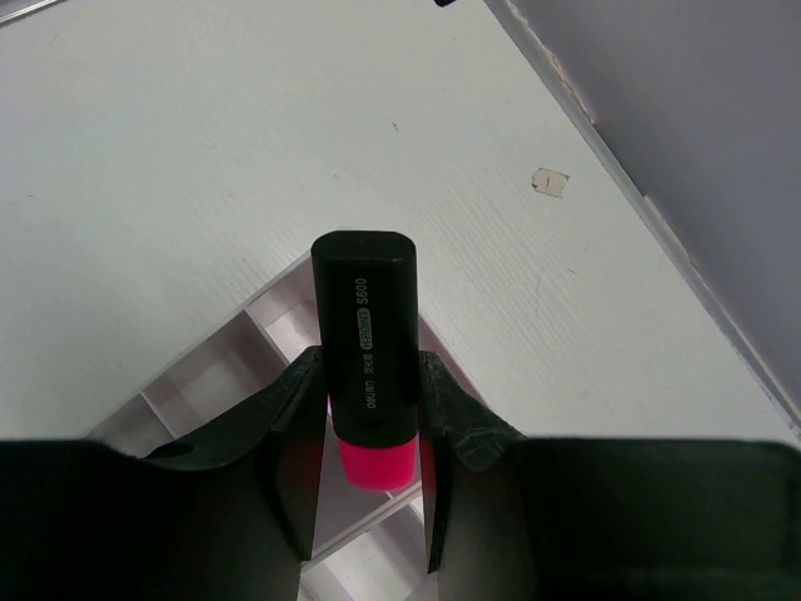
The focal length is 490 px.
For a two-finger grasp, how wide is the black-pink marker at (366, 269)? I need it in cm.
approximately 2.5 centimeters

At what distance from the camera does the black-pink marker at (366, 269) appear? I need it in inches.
approximately 4.6 inches

